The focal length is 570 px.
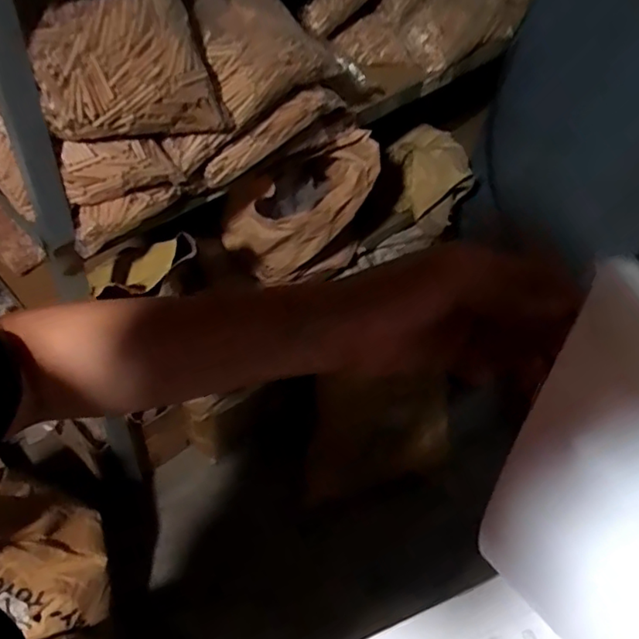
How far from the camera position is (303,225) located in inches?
41.31

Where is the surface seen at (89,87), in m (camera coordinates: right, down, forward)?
(-0.261, -0.260, 0.635)

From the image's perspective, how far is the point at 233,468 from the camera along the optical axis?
1.44 meters

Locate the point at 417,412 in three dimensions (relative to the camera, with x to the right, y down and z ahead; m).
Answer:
(0.231, 0.227, 1.387)

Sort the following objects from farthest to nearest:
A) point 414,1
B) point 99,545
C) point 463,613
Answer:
point 414,1, point 99,545, point 463,613

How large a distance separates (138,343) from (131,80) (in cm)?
44.7

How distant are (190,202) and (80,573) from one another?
0.69m

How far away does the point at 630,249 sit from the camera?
144.1cm

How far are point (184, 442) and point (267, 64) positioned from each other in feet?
3.07

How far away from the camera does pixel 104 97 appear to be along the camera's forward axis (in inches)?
25.65

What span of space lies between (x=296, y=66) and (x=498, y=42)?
695 mm

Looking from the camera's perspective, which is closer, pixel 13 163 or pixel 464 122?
pixel 13 163

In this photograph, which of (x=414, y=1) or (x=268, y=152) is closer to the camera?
(x=268, y=152)

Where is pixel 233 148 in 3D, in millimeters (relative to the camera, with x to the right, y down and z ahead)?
(-128, -248, 837)

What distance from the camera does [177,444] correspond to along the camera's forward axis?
1392 millimetres

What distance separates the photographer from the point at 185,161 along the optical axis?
0.81 metres

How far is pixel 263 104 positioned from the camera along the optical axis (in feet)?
2.69

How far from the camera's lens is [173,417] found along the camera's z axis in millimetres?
1315

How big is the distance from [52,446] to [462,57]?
1.32m

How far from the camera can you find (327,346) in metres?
0.33

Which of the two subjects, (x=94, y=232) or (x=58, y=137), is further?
(x=94, y=232)

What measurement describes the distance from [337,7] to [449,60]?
28.2 centimetres

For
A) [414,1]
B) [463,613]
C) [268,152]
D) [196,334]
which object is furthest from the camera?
[414,1]
